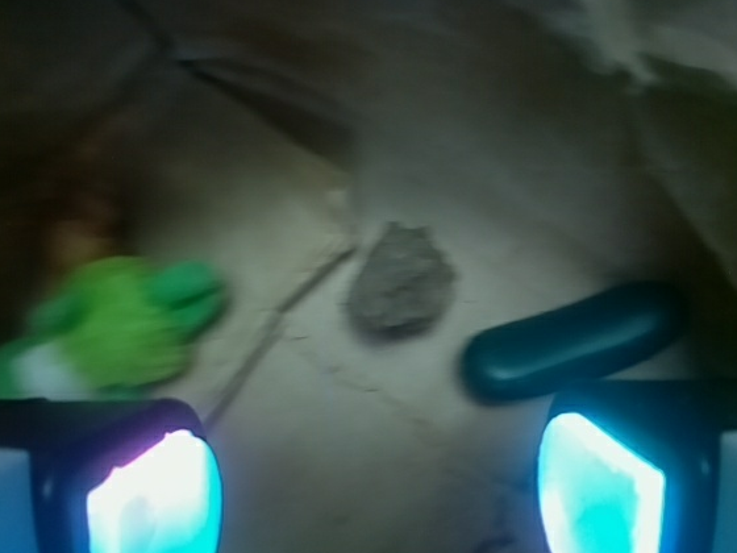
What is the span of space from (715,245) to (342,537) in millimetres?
141

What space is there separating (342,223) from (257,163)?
3.9 centimetres

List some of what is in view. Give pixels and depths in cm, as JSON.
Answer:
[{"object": "rock", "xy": [402, 282], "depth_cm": 12.9}, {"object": "green plush toy", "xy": [104, 327], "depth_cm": 12.0}]

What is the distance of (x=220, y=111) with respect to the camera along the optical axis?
158 mm

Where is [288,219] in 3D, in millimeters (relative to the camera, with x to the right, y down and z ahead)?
(-28, -20, 153)

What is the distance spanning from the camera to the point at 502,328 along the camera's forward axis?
0.14 meters

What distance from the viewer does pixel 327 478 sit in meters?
0.15

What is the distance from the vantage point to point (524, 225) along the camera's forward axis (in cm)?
14.9

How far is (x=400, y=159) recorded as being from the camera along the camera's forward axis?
15.3cm

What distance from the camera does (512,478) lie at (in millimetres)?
143

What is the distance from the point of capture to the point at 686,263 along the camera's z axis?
0.13 metres

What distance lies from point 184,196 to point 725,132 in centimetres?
15.9

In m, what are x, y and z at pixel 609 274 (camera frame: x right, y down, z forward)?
(0.081, -0.001, 0.145)

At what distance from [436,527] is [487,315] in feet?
0.24

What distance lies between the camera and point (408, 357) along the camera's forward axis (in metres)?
0.15

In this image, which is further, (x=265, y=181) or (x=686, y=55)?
(x=265, y=181)
